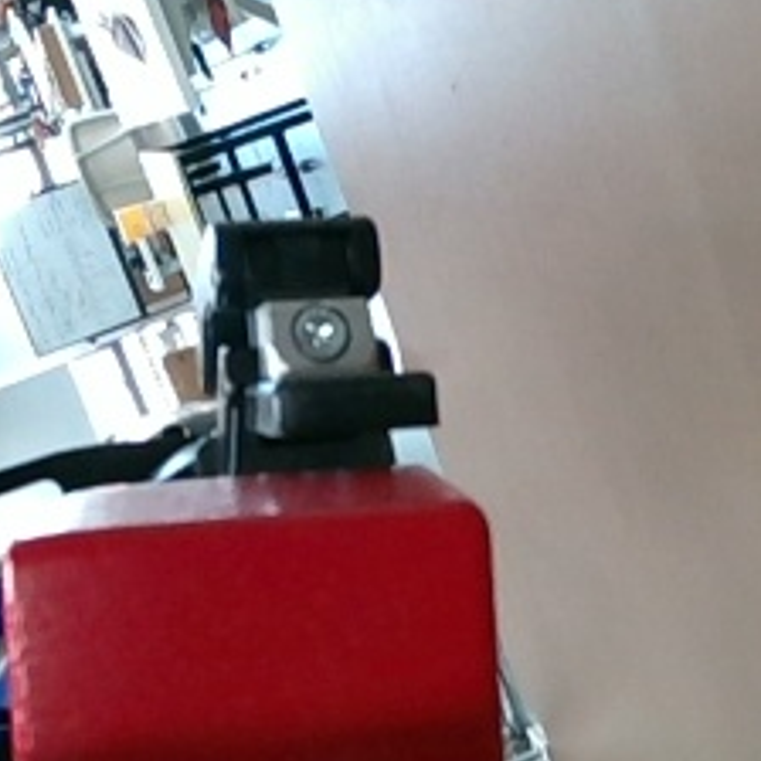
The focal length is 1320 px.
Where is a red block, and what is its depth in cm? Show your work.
Position in the image: (256, 715)
Opposite edges: (14, 753), (499, 721)
Apparent size = sqrt((499 - 14)^2 + (753 - 721)^2) = 486 px
Actual size ≈ 4.8 cm
Depth = focal length * actual size / apparent size = 1320 * 4.8 / 486 = 13.0 cm
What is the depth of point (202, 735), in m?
0.129
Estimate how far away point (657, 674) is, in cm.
100.0
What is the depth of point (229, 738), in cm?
12.9
